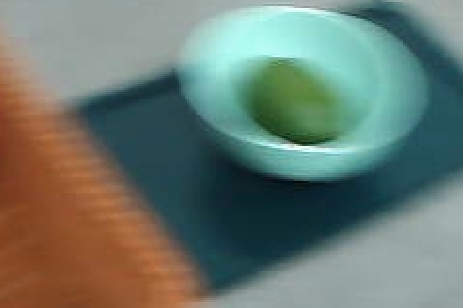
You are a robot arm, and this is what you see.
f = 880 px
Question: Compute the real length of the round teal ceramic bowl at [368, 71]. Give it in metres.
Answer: roughly 0.160 metres

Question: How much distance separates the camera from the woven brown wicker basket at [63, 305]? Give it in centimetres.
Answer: roughly 45.0 centimetres

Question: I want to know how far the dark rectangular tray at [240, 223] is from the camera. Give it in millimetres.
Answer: roughly 504 millimetres

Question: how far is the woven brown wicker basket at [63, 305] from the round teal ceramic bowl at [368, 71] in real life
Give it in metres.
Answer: roughly 0.219 metres

